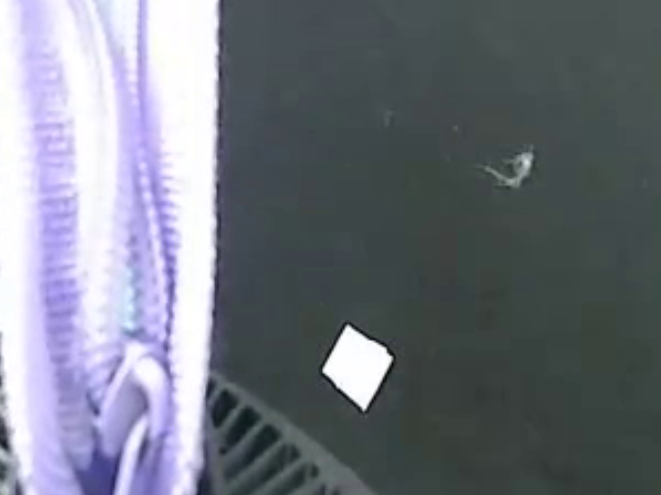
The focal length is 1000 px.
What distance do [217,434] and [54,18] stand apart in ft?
0.161

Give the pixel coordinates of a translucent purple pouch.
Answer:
(85, 34)

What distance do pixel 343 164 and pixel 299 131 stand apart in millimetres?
21

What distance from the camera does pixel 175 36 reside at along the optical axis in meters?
0.105

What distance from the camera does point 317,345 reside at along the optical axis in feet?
1.179

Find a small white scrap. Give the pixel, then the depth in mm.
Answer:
(359, 367), 360 mm

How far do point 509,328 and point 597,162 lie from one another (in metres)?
0.085

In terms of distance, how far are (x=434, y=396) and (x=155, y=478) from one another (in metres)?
0.262

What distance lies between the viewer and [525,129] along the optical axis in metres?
0.418

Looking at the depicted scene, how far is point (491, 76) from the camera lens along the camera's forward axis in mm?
424

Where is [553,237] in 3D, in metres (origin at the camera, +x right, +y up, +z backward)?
(0.084, 0.004, -0.402)

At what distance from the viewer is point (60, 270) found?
10.2 centimetres

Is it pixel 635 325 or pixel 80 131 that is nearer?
pixel 80 131

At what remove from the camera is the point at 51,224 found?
100mm

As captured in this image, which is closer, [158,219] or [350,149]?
[158,219]

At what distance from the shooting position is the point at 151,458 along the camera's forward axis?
0.354 feet

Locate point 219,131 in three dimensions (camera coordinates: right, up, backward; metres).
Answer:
(-0.042, 0.045, -0.382)

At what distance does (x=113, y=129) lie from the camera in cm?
10.4

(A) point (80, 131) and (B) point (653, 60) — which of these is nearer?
(A) point (80, 131)
